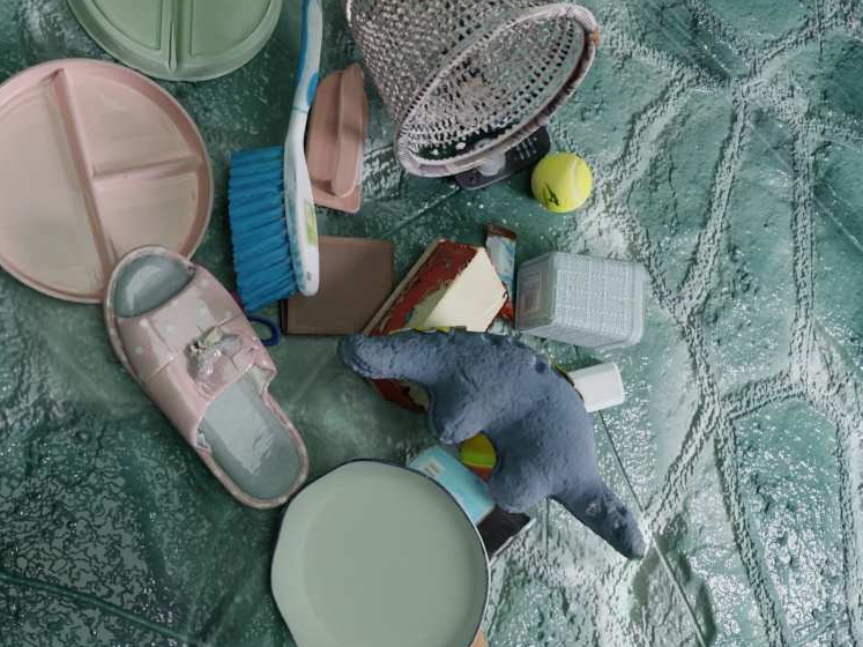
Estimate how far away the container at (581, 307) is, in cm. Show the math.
Edge pixels: (516, 299), (644, 299)
Real size ≈ 13.7 cm
Size in pixels = 644 - 516 = 128 px
Focal length ≈ 1060 px
Distance from the camera = focal length * real size / size in pixels = 1060 * 13.7 / 128 = 113.5 cm
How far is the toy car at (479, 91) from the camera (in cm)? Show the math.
Edge pixels: (476, 59), (476, 130)
Real size ≈ 7.7 cm
Size in pixels = 130 - 59 = 71 px
Distance from the camera = focal length * real size / size in pixels = 1060 * 7.7 / 71 = 115.0 cm
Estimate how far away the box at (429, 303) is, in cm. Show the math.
Edge pixels: (491, 259), (373, 384)
Real size ≈ 17.1 cm
Size in pixels = sqrt((491 - 373)^2 + (384 - 259)^2) = 172 px
Distance from the camera = focal length * real size / size in pixels = 1060 * 17.1 / 172 = 105.4 cm
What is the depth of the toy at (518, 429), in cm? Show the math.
Edge pixels: (396, 332), (641, 558)
Real size ≈ 30.8 cm
Size in pixels = sqrt((641 - 396)^2 + (558 - 332)^2) = 333 px
Distance from the camera = focal length * real size / size in pixels = 1060 * 30.8 / 333 = 98.0 cm
